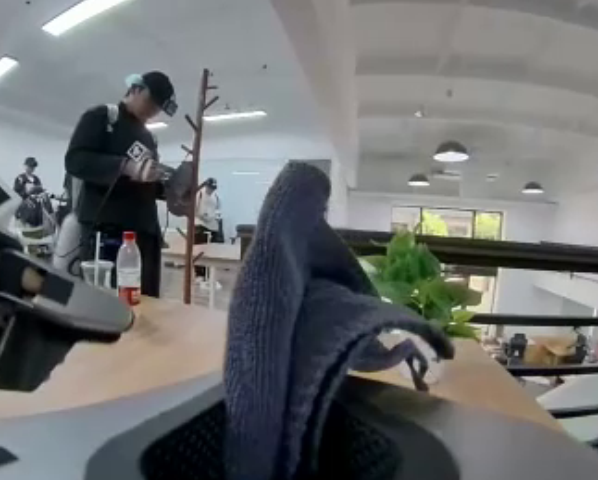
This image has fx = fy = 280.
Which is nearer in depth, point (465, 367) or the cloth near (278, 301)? cloth near (278, 301)
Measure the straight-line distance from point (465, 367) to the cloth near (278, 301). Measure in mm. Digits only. 613
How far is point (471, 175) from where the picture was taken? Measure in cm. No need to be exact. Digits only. 585
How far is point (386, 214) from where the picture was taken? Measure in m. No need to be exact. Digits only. 6.47
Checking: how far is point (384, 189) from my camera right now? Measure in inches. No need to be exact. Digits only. 258
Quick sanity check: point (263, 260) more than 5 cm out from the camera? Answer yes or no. Yes
